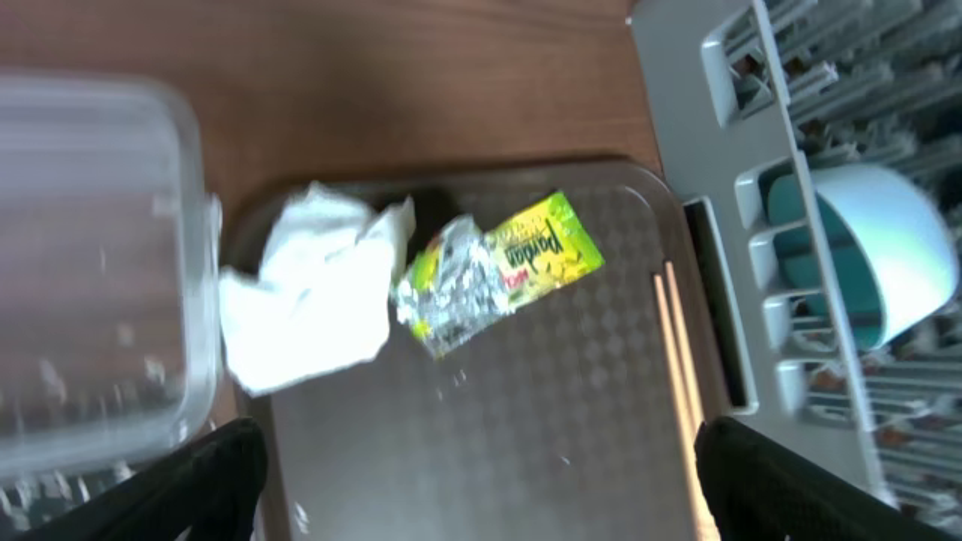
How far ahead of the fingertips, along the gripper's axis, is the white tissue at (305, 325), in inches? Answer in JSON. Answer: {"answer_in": 5.8}
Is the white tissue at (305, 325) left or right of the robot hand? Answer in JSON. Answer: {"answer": "left"}
